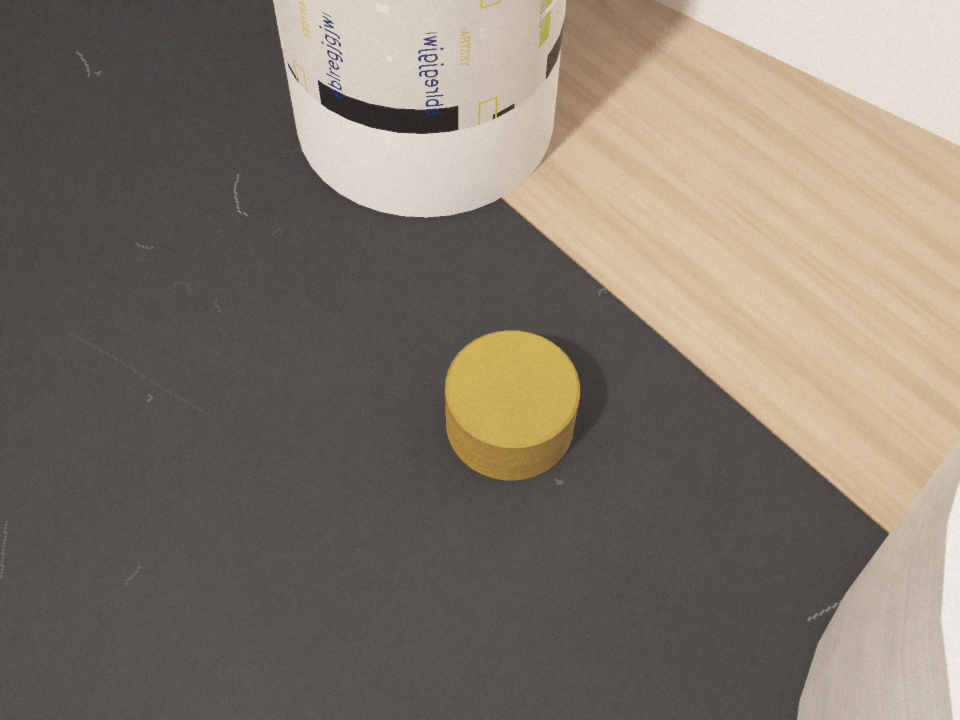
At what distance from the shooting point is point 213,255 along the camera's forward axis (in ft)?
1.216

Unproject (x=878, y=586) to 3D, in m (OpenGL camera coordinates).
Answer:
(0.085, -0.048, -0.248)

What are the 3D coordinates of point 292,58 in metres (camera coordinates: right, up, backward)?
(-0.056, 0.089, -0.346)

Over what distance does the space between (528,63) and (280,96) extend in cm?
10.7

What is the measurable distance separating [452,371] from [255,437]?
0.062 m

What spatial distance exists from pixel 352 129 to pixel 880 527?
0.191 m

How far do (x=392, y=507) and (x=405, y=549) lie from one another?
0.013m

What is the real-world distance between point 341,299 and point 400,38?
0.285 feet

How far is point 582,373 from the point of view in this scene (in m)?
0.351

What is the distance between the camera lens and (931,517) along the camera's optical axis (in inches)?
8.63

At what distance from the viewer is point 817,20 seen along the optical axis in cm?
39.4

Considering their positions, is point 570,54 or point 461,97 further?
point 570,54

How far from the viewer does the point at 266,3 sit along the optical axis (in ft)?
1.406

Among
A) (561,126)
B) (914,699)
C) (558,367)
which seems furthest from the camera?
(561,126)

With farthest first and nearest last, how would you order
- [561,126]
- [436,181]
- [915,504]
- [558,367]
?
1. [561,126]
2. [436,181]
3. [558,367]
4. [915,504]

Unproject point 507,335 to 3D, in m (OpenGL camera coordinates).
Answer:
(0.008, 0.007, -0.331)

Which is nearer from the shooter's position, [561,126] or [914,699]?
[914,699]

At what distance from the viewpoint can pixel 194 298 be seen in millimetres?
362

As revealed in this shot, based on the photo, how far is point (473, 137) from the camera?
35.0cm

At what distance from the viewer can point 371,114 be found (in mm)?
340

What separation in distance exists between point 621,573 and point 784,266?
0.385 ft

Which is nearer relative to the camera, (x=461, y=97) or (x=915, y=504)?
(x=915, y=504)

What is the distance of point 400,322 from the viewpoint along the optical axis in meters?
0.359
